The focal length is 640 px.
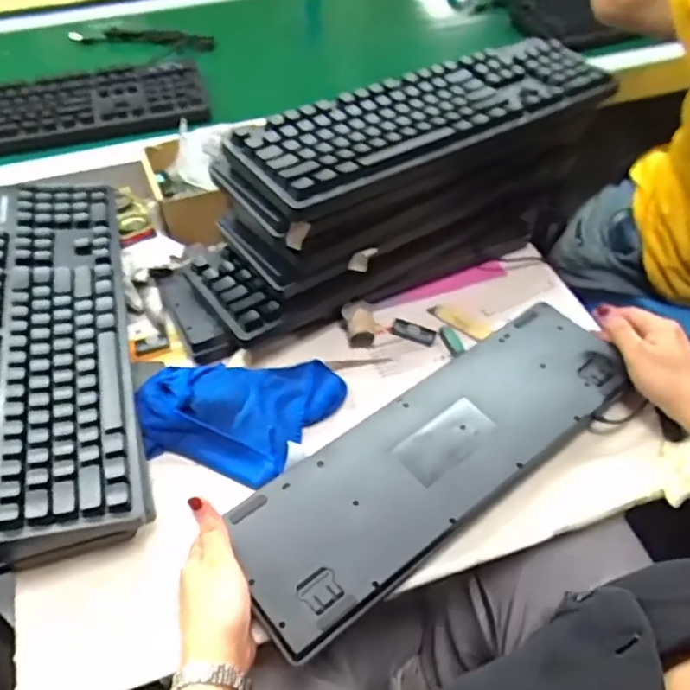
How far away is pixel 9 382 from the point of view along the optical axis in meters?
0.548

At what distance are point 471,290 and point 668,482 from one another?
0.297 meters

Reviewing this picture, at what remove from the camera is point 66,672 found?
1.665 ft

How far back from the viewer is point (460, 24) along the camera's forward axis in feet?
3.916

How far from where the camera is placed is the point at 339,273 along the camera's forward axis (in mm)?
673

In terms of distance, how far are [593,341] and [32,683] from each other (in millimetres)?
596

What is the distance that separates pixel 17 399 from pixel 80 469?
88mm

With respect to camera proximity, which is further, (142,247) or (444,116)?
(142,247)

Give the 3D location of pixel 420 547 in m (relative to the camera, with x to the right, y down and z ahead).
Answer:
(0.063, 0.168, 0.533)

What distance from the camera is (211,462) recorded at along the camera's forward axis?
0.614 m

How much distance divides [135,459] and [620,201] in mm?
903

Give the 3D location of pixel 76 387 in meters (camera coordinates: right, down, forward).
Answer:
(-0.233, 0.037, 0.561)

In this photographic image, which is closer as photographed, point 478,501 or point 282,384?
point 478,501

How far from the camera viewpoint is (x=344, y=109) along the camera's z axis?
0.639 metres

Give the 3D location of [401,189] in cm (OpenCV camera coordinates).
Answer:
(5.5, -15.0, 62.1)

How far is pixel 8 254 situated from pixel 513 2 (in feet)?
3.121

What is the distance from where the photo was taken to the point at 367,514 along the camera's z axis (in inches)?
21.65

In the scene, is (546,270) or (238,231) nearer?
(238,231)

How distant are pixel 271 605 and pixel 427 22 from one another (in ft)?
3.772

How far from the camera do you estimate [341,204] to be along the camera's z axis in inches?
23.16

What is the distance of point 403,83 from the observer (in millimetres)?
677

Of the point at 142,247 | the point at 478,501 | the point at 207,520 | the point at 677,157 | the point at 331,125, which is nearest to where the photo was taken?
the point at 207,520

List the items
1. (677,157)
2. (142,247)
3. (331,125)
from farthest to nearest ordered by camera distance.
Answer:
(677,157) > (142,247) > (331,125)
